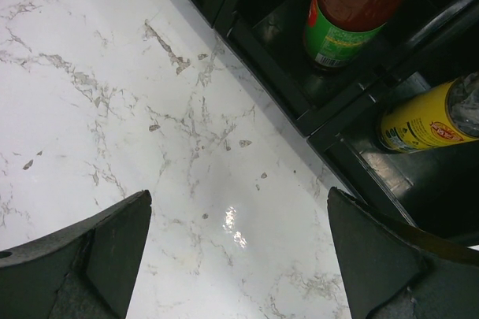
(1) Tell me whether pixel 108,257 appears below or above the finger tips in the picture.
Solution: Below.
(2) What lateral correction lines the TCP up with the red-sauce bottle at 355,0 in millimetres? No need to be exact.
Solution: Right 64 mm.
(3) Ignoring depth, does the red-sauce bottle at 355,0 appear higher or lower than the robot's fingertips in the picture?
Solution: Higher.
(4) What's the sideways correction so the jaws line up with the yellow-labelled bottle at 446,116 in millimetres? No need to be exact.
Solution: Right 114 mm.
